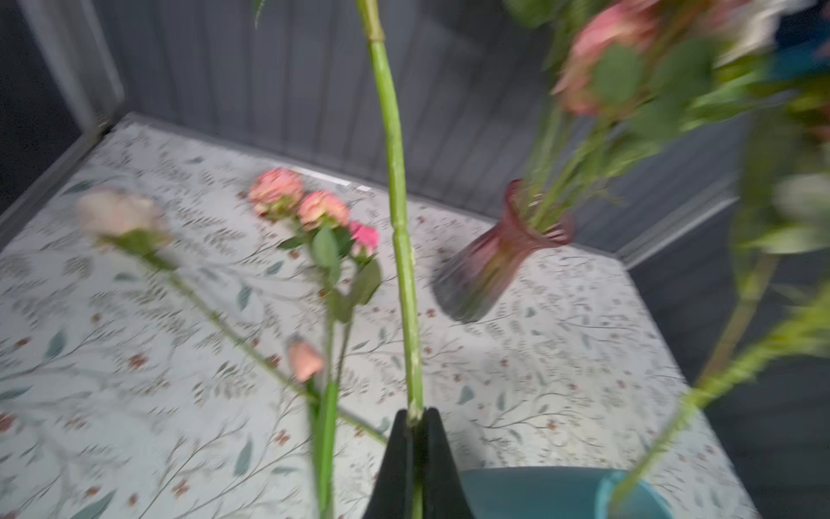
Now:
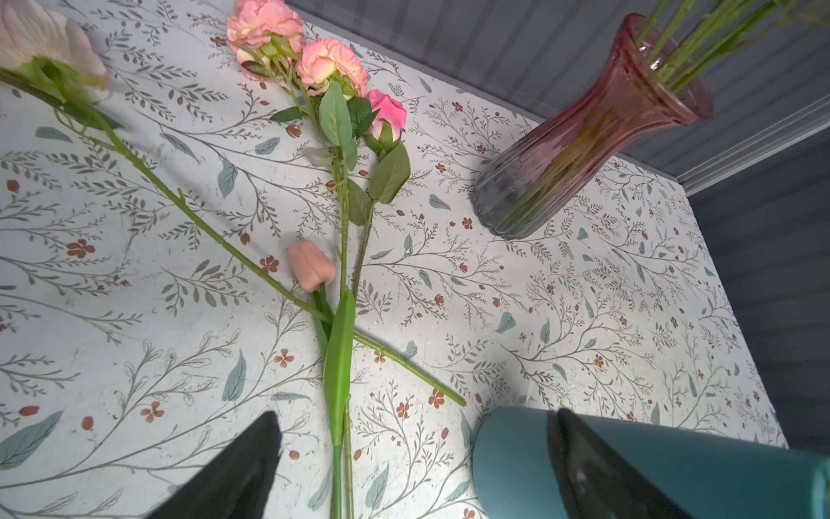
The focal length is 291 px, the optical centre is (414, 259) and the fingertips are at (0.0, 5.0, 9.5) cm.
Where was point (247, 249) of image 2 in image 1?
[257, 350]
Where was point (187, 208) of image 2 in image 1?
[217, 322]
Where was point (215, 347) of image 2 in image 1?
[229, 432]
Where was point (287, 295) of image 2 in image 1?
[285, 385]
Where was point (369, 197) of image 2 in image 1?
[350, 301]
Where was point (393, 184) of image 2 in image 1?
[369, 289]
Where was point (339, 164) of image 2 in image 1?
[327, 279]
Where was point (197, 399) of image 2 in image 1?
[214, 476]
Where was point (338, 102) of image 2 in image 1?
[327, 236]
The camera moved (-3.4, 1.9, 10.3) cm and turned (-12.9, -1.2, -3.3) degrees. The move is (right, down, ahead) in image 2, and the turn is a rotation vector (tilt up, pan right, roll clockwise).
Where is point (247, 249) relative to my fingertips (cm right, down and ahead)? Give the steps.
Match in image 1: (257, 350)
Lens distortion: small, but non-square pixels can throw off triangulation
Depth ≈ 26.4 cm
Right of the camera = (x − centre x) × depth / focal length = (247 − 414) × 26.4 / 291 = -15.2 cm
Down from the camera = (y − centre y) × depth / focal length = (249 − 259) × 26.4 / 291 = -0.9 cm
From the fingertips = (right, down, depth) − fingertips = (-15.2, -0.9, 26.4) − (0.0, 5.0, 9.5) = (-15.2, -5.9, 16.9) cm
Would the fingertips close on that exact spot? no
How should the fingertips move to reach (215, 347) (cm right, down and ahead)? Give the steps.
Match in image 1: (229, 432)
Lens distortion: small
Corrected for the turn = (229, 432) rotated by (12.9, 1.2, 3.3) degrees = (247, 342)
Parallax in x = 247 − 215 = 32 px
Pixels from centre = 247 − 414 = -167 px
Depth = (focal length × move right − pixels from centre × move ahead) / parallax = (291 × (-3.4) − (-167) × 10.3) / 32 = (-989.4 − (-1720.1)) / 32 = 730.7 / 32 = 22.8 cm
Right of the camera ≈ -15.7 cm
Down from the camera ≈ 6.5 cm
From the fingertips = (right, down, depth) − fingertips = (-15.7, 6.5, 22.8) − (0.0, 5.0, 9.5) = (-15.7, 1.5, 13.3) cm
Would the fingertips close on that exact spot? no
